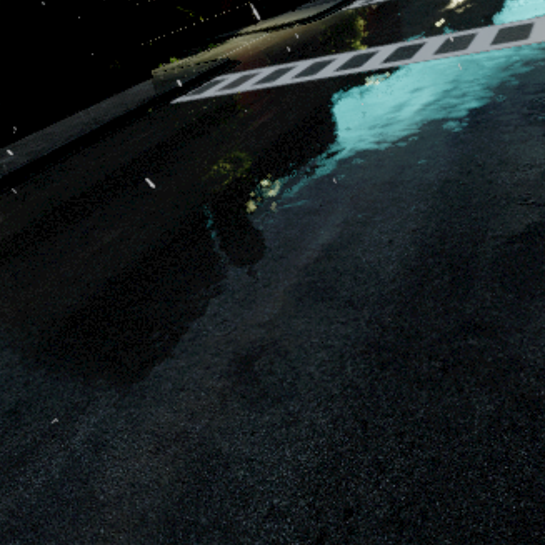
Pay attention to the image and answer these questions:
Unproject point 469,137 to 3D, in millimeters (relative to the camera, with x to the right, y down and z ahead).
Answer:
(2970, -2059, 7742)

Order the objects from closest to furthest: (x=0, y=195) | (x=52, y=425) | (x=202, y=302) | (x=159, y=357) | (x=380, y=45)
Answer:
(x=52, y=425) → (x=159, y=357) → (x=202, y=302) → (x=0, y=195) → (x=380, y=45)

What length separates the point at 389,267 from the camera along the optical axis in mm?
5515

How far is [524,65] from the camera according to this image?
9967mm

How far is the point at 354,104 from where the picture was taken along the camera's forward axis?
432 inches

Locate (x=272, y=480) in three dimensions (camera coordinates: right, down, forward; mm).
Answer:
(6, 1366, 3836)

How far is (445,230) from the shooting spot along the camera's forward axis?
578 cm

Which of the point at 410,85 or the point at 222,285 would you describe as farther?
the point at 410,85

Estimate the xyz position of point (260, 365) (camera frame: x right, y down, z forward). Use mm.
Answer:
(-97, 779, 4841)

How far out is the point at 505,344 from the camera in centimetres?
420

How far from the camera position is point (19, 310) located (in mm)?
7125

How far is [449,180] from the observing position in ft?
22.1

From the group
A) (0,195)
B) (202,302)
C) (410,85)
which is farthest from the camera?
(0,195)

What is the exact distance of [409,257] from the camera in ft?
18.2

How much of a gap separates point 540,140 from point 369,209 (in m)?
2.62

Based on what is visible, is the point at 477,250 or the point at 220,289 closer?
the point at 477,250

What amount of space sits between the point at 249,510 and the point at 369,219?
3.79 m

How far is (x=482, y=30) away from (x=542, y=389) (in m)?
12.9

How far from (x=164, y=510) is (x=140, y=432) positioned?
2.73 ft

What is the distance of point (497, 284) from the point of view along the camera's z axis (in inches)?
189

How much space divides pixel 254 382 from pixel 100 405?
144 cm

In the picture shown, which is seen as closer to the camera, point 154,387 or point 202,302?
point 154,387

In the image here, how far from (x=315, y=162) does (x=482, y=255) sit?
4052 millimetres
